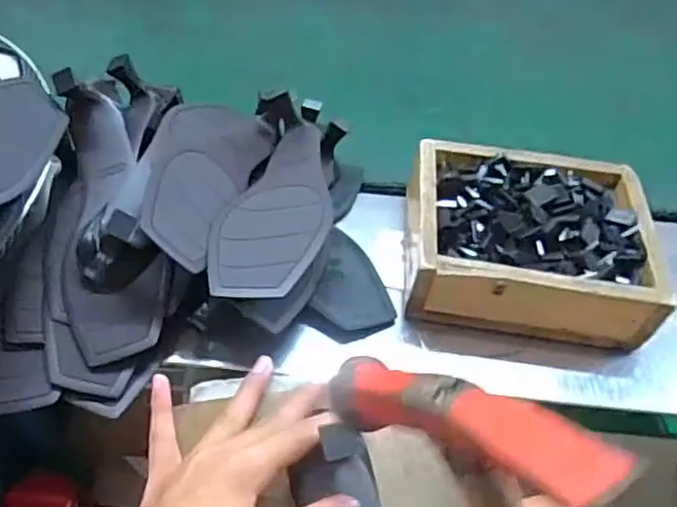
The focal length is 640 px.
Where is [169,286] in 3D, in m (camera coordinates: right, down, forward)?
(-0.124, 0.024, 0.461)

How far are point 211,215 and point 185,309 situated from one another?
0.072 metres

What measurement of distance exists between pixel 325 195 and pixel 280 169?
2.39 inches

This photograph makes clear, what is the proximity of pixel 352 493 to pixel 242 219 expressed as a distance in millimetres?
206

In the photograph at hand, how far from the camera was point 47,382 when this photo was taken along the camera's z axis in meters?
0.432

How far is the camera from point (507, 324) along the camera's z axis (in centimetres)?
48.9

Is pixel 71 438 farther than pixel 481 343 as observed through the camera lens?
Yes

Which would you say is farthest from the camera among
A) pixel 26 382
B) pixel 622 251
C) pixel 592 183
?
pixel 592 183

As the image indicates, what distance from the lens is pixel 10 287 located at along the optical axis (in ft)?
1.516

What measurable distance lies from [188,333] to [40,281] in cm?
12.0

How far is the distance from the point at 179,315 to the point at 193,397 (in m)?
0.077

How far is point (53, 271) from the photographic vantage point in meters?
0.466

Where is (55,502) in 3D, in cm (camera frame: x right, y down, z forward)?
(-42.5, 37.4, 92.3)

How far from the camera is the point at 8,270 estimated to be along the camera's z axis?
1.551 feet

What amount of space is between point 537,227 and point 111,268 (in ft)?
1.064

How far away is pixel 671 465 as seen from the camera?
1297 mm

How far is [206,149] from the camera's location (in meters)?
0.523

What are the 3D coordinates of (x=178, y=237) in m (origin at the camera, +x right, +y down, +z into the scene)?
(-0.110, -0.011, 0.430)

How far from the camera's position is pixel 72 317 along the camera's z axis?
1.458ft

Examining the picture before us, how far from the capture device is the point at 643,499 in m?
1.285

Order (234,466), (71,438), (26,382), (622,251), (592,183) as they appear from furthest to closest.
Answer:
(71,438) > (592,183) > (622,251) > (26,382) > (234,466)

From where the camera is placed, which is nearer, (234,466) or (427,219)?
(234,466)

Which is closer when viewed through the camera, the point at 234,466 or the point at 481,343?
the point at 234,466
